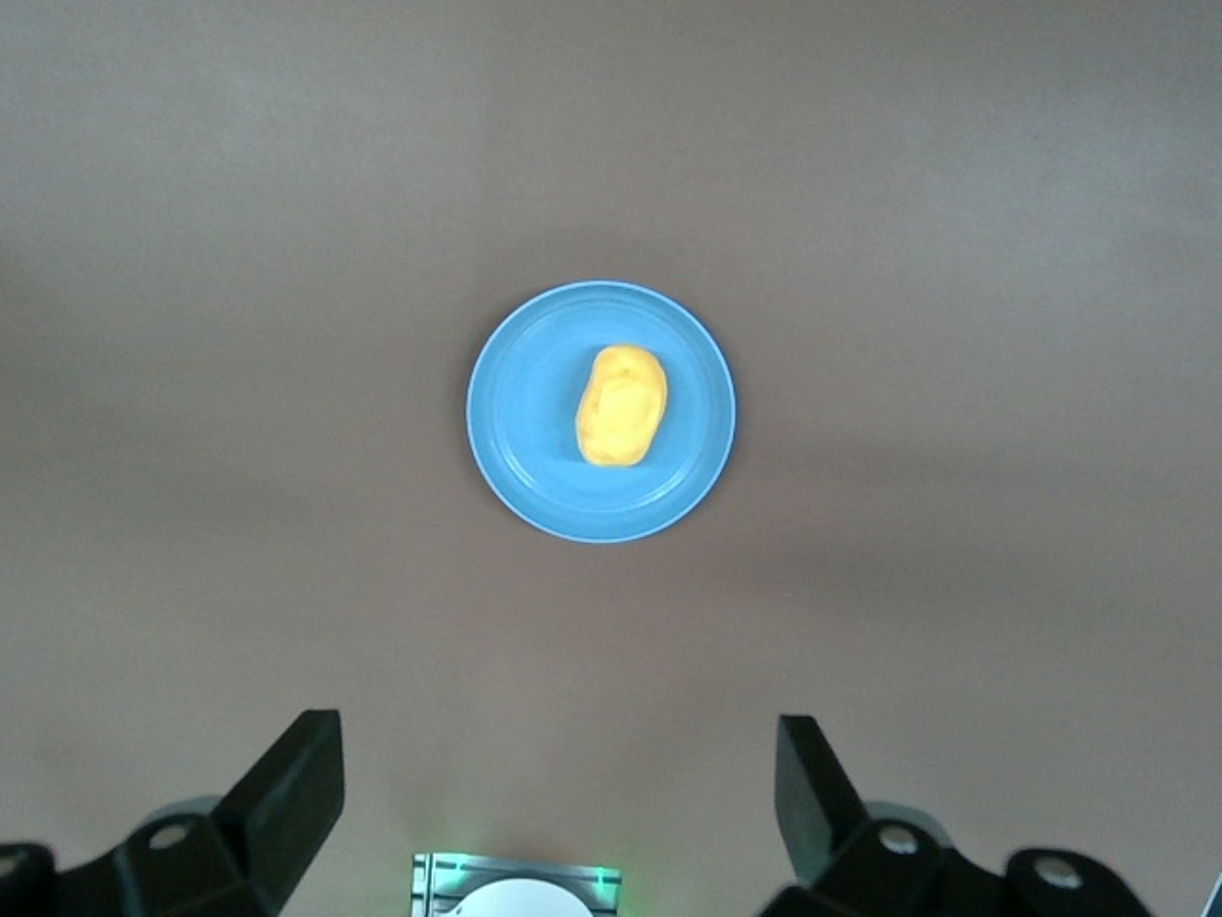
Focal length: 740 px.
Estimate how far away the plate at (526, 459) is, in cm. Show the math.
Real span ≈ 20.0 cm
Opposite edges: (466, 412), (736, 412)
Apparent span = 736 - 466 = 270 px
Depth = focal length * real span / apparent span = 740 * 20.0 / 270 = 54.8 cm
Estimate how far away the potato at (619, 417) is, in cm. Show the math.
Real span ≈ 8.8 cm
Opposite edges: (603, 466), (642, 348)
Apparent span = sqrt((642 - 603)^2 + (466 - 348)^2) = 124 px
Depth = focal length * real span / apparent span = 740 * 8.8 / 124 = 52.5 cm
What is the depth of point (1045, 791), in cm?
66.4
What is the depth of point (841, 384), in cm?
56.1
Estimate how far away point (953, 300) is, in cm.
54.5
